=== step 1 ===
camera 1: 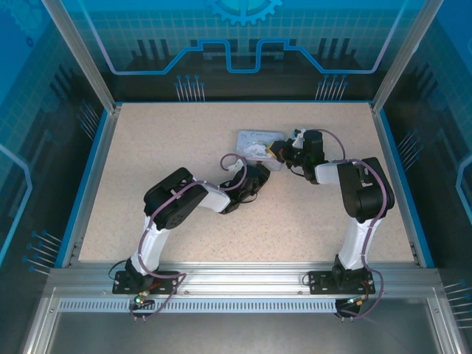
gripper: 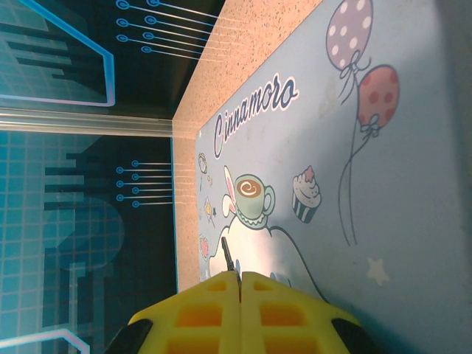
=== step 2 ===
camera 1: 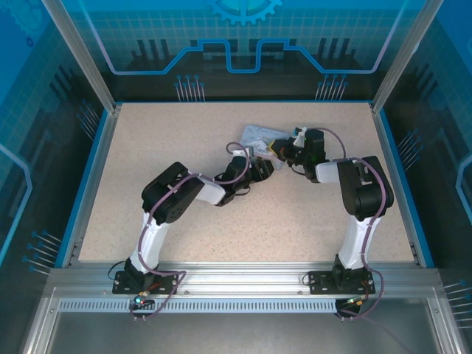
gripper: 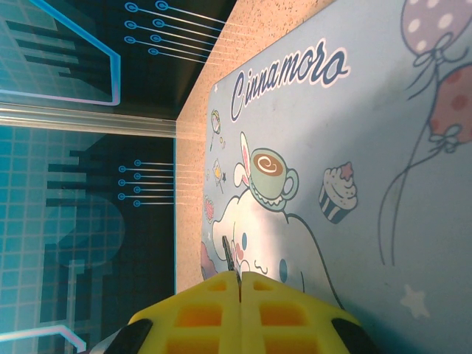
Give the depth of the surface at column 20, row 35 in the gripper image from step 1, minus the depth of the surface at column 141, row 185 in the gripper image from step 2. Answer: -33.5 centimeters.
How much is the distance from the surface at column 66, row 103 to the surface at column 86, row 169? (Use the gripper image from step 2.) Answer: 16.4 centimeters.
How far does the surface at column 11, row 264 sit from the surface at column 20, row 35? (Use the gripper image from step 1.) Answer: 49.1 centimeters.
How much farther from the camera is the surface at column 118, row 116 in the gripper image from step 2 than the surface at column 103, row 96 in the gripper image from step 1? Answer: 10.7 centimeters.
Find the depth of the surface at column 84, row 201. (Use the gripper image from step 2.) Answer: 72.2 centimeters.
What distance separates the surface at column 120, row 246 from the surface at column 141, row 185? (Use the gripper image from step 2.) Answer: 16.5 centimeters.
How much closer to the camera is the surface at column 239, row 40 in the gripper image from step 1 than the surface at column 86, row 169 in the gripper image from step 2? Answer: 40.6 centimeters.
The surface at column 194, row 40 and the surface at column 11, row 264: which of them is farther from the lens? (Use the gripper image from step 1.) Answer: The surface at column 11, row 264.
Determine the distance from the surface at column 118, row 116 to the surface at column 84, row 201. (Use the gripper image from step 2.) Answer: 23.4 centimeters.
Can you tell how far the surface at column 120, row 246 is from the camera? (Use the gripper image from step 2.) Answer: 73.5 centimeters.
